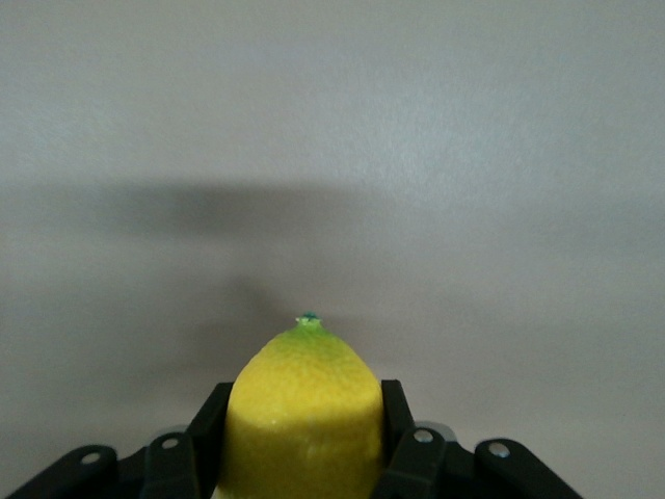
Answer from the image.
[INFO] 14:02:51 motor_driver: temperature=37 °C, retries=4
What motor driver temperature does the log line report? The log line reports a temperature of 37 °C.
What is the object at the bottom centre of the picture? A yellow lemon
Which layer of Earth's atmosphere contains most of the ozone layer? The stratosphere
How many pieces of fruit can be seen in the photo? There is one piece of fruit.
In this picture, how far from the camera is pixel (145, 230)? 23.5 centimetres
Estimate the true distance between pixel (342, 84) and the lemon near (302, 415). 17.2 centimetres
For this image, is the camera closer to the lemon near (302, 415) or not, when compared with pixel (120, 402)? Yes
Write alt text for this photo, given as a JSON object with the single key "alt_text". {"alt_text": "A lemon held between two black gripper fingers in front of a plain grey surface."}
